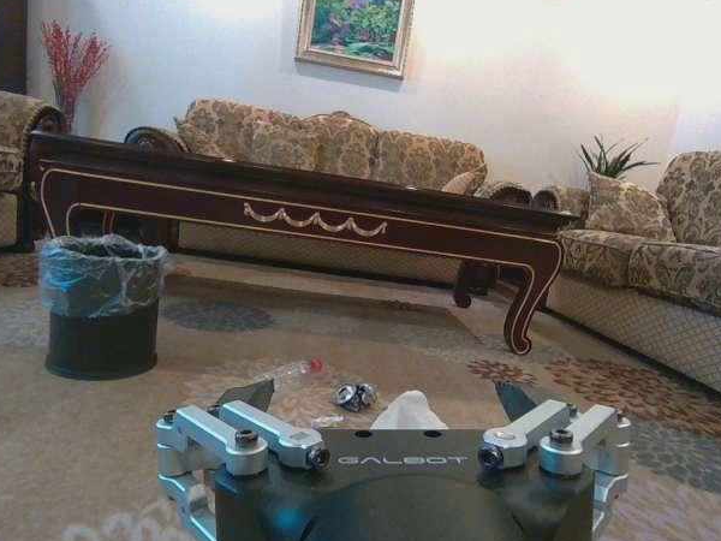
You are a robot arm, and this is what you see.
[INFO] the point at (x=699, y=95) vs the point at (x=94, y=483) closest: the point at (x=94, y=483)
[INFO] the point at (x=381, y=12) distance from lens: 3.36 metres
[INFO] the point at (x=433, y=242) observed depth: 1.54 metres
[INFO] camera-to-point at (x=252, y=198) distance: 1.47 metres
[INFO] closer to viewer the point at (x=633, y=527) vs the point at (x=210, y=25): the point at (x=633, y=527)
